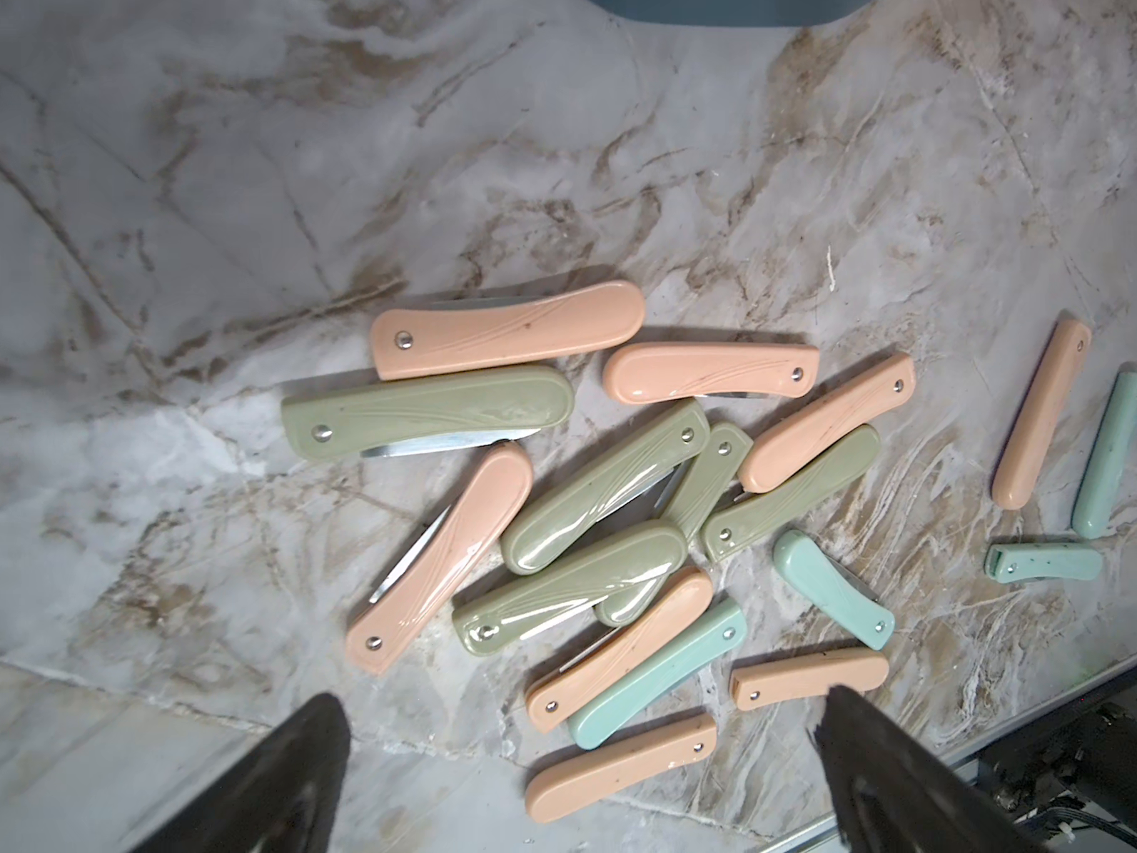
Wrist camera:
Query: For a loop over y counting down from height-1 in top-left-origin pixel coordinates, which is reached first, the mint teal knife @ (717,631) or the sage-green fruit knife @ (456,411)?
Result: The mint teal knife
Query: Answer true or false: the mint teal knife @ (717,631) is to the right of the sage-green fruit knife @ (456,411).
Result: True
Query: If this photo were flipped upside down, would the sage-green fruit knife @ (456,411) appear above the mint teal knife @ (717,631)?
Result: No
